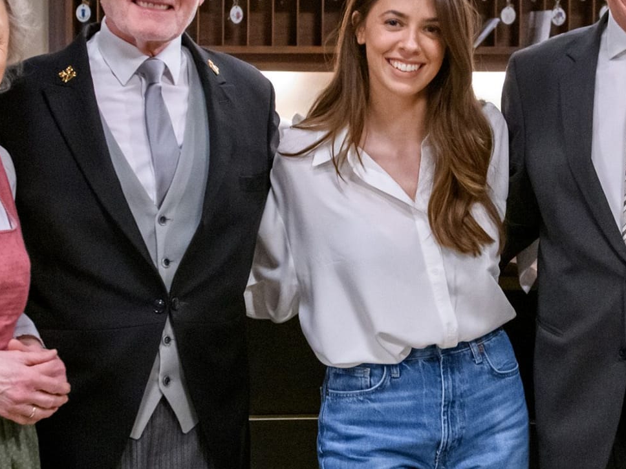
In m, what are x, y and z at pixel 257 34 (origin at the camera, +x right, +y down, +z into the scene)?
(-0.24, -0.88, 4.70)

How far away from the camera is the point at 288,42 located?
470 centimetres

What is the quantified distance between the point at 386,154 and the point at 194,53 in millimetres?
417

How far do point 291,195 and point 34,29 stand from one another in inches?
20.6

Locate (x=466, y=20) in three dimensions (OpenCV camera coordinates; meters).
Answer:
(0.28, -0.39, 1.91)

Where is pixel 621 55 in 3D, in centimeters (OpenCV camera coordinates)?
(57, -33, 194)

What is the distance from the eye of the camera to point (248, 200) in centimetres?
190

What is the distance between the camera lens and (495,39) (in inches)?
182

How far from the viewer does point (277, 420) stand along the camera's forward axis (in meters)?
2.31

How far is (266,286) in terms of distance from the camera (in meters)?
2.01

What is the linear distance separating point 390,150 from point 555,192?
31 cm

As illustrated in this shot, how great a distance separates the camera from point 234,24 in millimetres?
4679

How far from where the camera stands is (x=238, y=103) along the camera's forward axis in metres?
1.98

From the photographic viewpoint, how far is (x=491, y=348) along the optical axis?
1.87 m

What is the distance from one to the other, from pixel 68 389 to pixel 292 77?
323cm

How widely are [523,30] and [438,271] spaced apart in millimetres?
3004

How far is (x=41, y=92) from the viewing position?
1895 millimetres

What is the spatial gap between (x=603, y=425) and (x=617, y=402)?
1.8 inches
